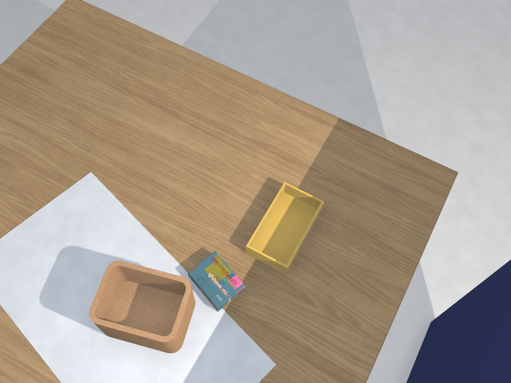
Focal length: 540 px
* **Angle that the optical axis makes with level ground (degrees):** 62 degrees
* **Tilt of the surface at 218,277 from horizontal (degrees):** 0 degrees
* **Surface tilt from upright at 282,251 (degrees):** 90 degrees
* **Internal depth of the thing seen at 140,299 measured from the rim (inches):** 2.7 inches
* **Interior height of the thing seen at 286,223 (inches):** 1.1 inches
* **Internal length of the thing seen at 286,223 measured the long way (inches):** 4.8 inches
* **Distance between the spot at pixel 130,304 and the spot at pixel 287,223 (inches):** 10.8 inches
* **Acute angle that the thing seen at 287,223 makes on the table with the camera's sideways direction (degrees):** 61 degrees
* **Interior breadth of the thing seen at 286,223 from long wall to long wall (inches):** 2.6 inches
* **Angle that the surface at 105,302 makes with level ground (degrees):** 90 degrees
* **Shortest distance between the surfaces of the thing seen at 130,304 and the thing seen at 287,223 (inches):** 4.2 inches
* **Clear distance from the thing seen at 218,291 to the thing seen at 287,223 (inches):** 1.5 inches
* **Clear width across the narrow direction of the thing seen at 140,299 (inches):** 3.1 inches
